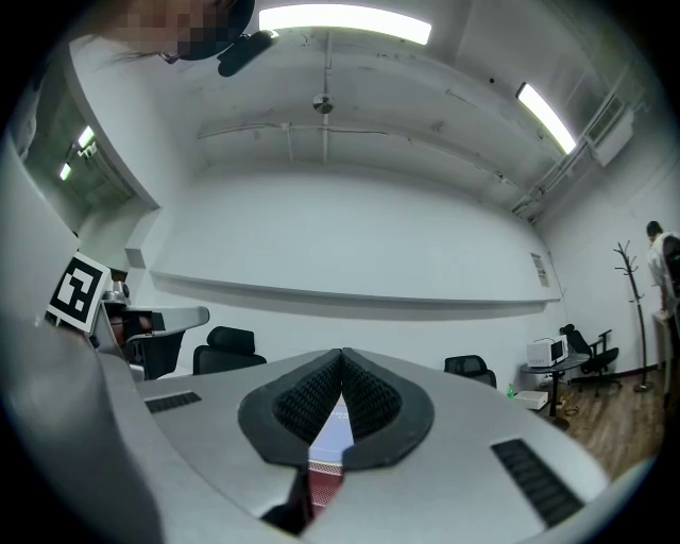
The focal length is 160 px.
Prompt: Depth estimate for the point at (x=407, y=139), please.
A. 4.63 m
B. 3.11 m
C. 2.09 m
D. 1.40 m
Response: D

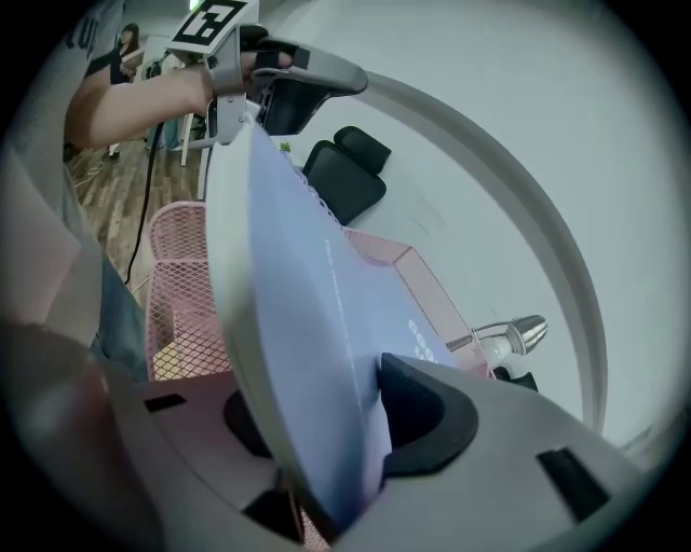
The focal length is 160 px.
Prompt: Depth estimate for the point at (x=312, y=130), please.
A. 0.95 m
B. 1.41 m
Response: A

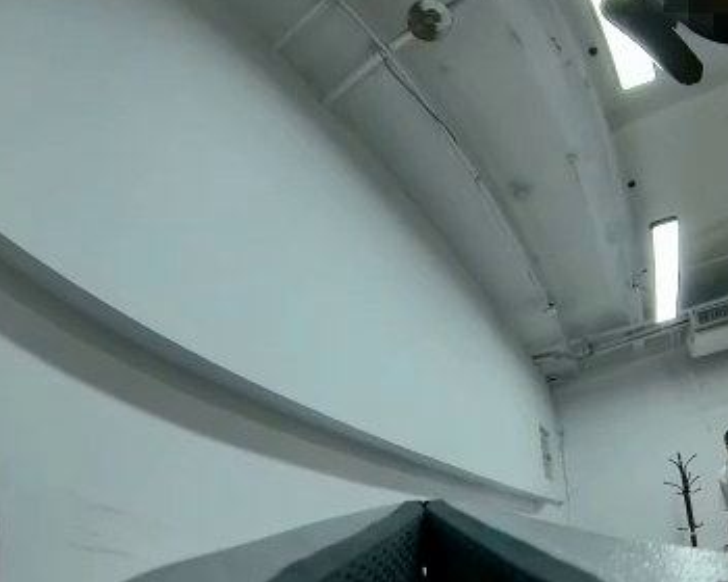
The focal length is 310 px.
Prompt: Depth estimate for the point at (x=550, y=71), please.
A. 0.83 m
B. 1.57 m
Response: B

